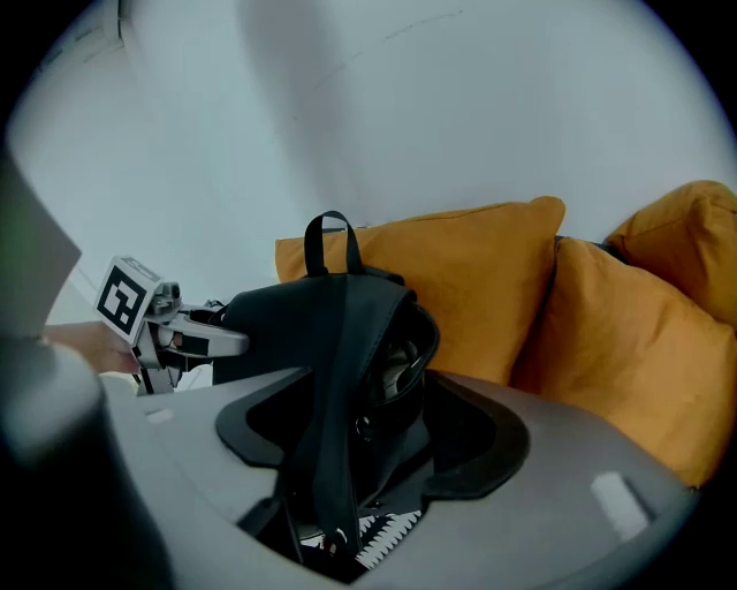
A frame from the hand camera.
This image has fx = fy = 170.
Query: What's the depth to pixel (x=423, y=163)?
a: 0.112 m
b: 0.223 m
c: 0.447 m
Result: b: 0.223 m
Query: What's the depth to pixel (x=358, y=201)?
a: 0.049 m
b: 0.094 m
c: 0.182 m
d: 0.353 m
Result: d: 0.353 m
Query: What's the depth to pixel (x=443, y=270)?
a: 0.154 m
b: 0.074 m
Result: a: 0.154 m
Query: What's the depth to pixel (x=427, y=175)?
a: 0.235 m
b: 0.128 m
c: 0.797 m
d: 0.433 m
Result: a: 0.235 m
Query: What's the depth to pixel (x=473, y=213)?
a: 0.228 m
b: 0.356 m
c: 0.146 m
Result: c: 0.146 m
Query: What's the depth to pixel (x=294, y=240)?
a: 0.219 m
b: 0.752 m
c: 0.406 m
d: 1.394 m
Result: c: 0.406 m
Query: What depth would a depth sensor at the camera report for pixel (x=215, y=212)?
a: 0.540 m
b: 1.172 m
c: 0.795 m
Result: c: 0.795 m
